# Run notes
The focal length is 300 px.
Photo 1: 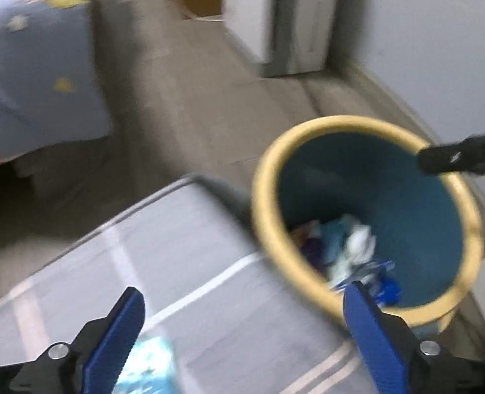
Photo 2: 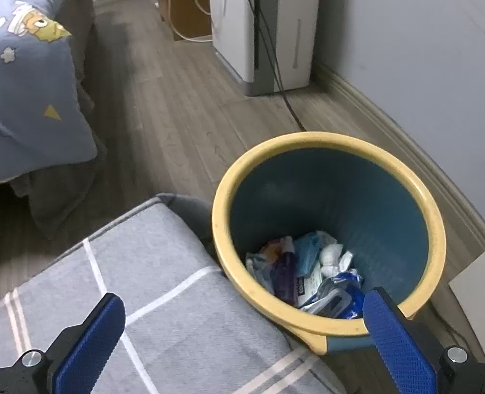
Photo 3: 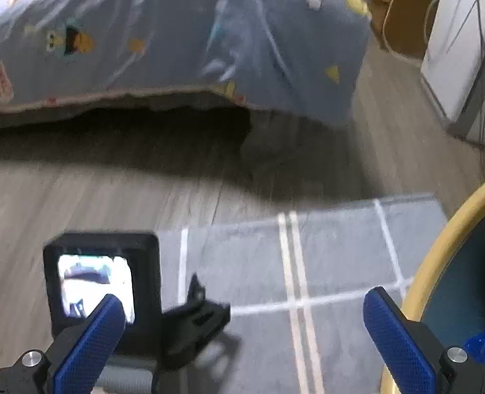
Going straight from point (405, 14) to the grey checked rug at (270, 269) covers 1415 mm.
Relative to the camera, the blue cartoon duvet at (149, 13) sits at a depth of 485 mm.
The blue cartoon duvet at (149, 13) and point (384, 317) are 613 mm apart.
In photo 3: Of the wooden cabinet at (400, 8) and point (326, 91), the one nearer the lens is point (326, 91).
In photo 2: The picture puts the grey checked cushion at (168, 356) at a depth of 237 mm.
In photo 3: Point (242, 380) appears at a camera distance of 246 mm.
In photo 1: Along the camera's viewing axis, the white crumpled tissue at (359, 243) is 461 mm out.
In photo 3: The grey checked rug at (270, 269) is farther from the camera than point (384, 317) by 229 mm.
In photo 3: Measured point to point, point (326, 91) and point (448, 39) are 709 mm apart.
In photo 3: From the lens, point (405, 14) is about 1058 mm away.
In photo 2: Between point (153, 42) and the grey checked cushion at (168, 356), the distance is 1451 mm.
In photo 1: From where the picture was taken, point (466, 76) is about 478 mm away.
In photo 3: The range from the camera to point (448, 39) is 757 mm.
